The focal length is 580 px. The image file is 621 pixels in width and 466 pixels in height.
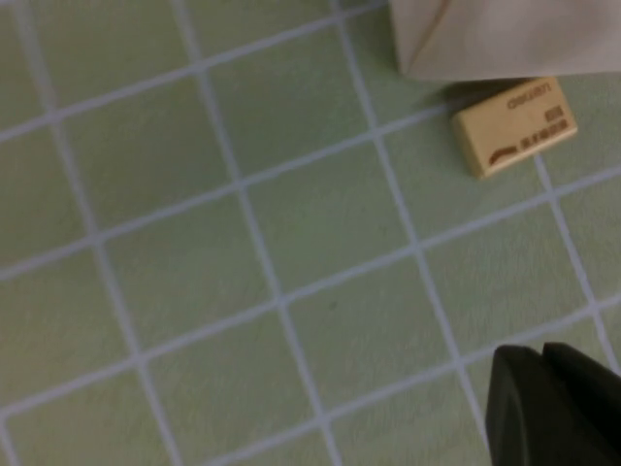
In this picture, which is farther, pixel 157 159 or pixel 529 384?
pixel 157 159

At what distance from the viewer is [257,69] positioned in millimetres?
214

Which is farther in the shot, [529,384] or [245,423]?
[245,423]

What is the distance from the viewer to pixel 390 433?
0.212 metres

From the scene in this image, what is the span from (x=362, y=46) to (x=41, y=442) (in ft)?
0.601

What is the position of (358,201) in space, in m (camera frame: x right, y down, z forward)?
(0.019, -0.014, 0.214)

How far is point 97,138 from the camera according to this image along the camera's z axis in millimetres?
211

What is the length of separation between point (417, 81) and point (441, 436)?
12.9cm

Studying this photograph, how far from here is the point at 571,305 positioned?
215 mm

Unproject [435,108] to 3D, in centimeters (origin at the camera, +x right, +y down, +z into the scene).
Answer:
(4.7, -4.9, 21.6)

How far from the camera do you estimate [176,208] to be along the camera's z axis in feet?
0.694

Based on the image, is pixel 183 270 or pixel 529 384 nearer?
pixel 529 384

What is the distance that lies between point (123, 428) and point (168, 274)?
5.7 centimetres

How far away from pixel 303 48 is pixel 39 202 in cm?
11.0

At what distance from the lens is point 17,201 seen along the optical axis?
21.0 centimetres

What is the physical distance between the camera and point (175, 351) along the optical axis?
210 mm

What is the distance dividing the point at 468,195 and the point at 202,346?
0.111 meters

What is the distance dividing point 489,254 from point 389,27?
0.299ft

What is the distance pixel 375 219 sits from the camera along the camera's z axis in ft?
0.701

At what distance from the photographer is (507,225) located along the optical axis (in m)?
0.214

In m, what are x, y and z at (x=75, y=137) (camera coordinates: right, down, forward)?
(-0.083, -0.037, 0.211)
